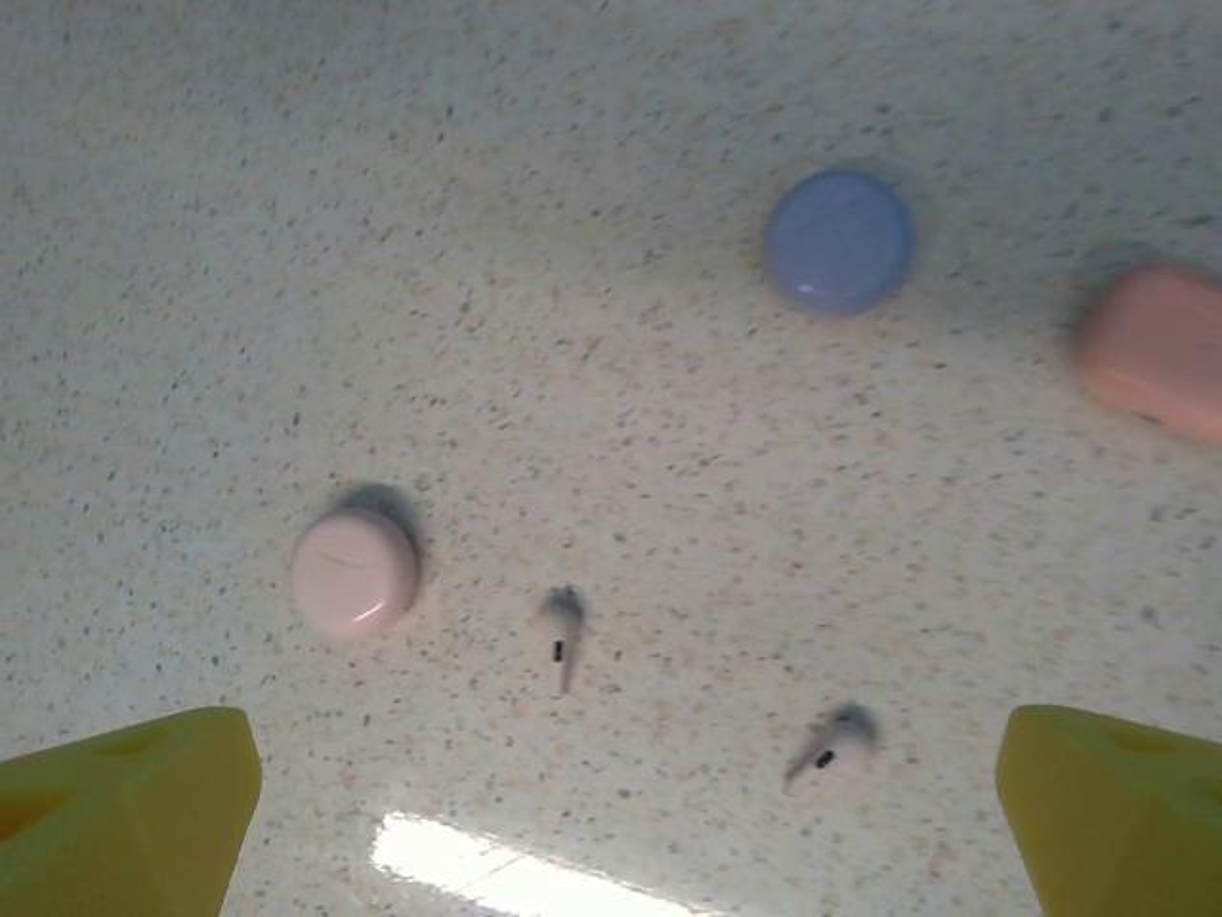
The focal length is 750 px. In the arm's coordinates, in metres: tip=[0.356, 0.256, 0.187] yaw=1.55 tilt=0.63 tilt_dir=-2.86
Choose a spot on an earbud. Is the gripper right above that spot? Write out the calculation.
Earbud: pixel (562, 616)
Where the gripper would land: (729, 631)
Error right in the picture ≈ -0.057 m
Error up in the picture ≈ 0.006 m
Picture right, in the arm's axes = (cos(yaw), sin(yaw)) = (cos(1.55), sin(1.55)) = (0.021, 1.000)
Picture up, in the arm's axes = (-sin(yaw), cos(yaw)) = (-1.000, 0.021)
Move = error right × picture right + error up × picture up = -0.057 × (0.021, 1.000) + 0.006 × (-1.000, 0.021) = (-0.007, -0.057) m
New position = tip + move = (0.356, 0.256) + (-0.007, -0.057) = (0.349, 0.199) m
Length of the move = √((-0.007)² + (-0.057)²) = 0.057 m
Lined up (within 0.02 m)? 0.057 ≥ 0.02, so no
